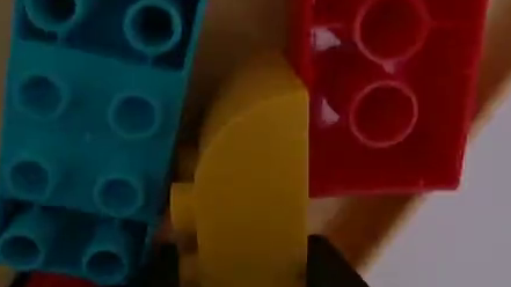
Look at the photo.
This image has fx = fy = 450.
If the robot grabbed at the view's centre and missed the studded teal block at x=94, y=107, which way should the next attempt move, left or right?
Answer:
Left.
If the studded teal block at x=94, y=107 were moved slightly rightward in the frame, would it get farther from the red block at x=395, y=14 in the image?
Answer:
No.
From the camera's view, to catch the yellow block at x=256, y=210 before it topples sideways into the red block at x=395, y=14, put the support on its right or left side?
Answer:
Right.
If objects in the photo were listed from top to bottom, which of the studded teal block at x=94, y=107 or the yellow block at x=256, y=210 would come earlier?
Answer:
The studded teal block.
